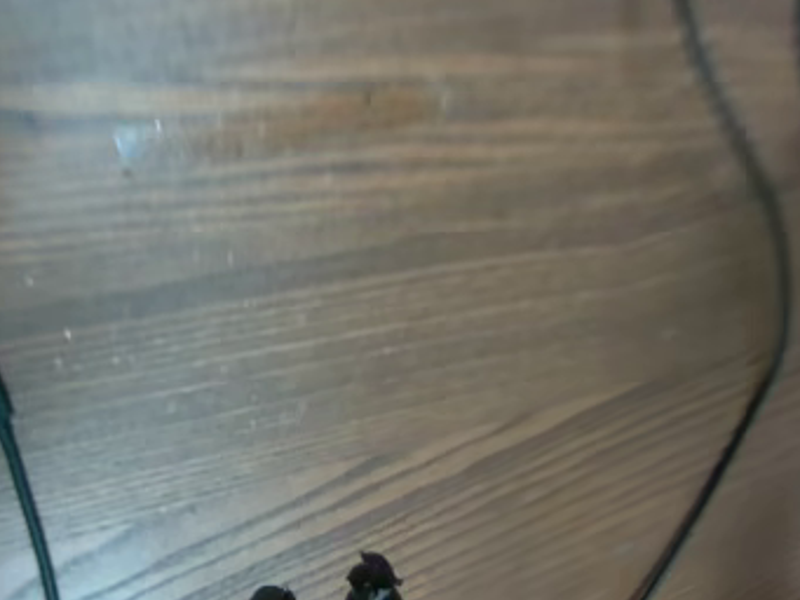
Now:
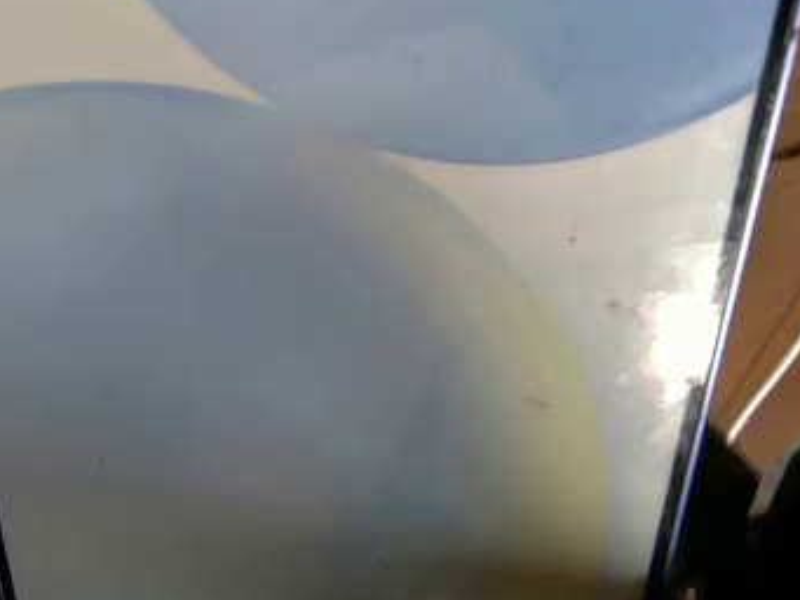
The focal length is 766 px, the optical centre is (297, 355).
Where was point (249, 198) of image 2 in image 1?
out of view
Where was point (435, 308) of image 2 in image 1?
out of view
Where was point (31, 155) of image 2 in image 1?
out of view
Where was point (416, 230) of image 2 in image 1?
out of view
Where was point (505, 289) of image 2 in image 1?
out of view
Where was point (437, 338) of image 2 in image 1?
out of view
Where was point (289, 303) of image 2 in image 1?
out of view
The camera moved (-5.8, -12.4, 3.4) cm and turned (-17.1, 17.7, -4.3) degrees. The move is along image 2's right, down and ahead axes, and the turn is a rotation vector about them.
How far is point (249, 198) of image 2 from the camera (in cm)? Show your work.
Match in image 1: out of view, so can't triangulate
Depth by eye ≈ 6.6 cm
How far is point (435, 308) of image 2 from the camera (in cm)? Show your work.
Match in image 1: out of view, so can't triangulate
Depth by eye ≈ 7.0 cm
